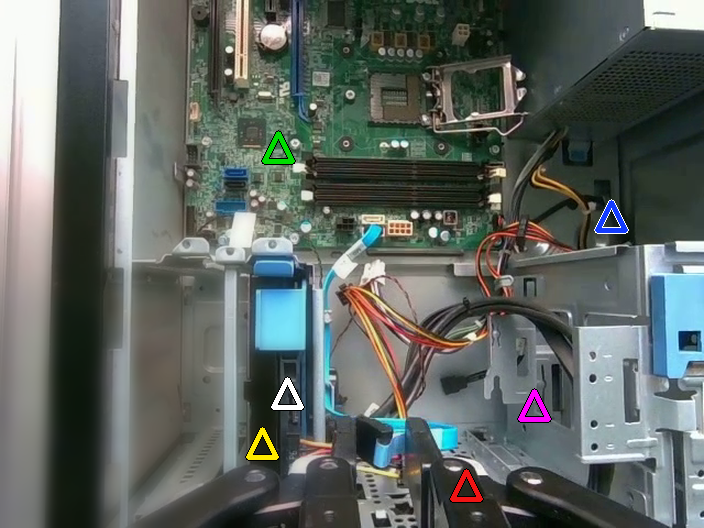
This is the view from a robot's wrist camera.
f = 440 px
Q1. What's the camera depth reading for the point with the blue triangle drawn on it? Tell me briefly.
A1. Roughly 356 millimetres.

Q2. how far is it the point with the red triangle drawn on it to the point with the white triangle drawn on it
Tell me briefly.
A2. About 99 millimetres.

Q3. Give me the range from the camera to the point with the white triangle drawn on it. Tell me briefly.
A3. 189 millimetres or so.

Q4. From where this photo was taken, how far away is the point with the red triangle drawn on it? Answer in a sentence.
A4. Its depth is about 107 millimetres.

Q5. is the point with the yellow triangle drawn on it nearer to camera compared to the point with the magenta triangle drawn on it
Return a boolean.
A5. True

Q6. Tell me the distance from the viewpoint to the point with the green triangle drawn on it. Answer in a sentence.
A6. It's 330 millimetres away.

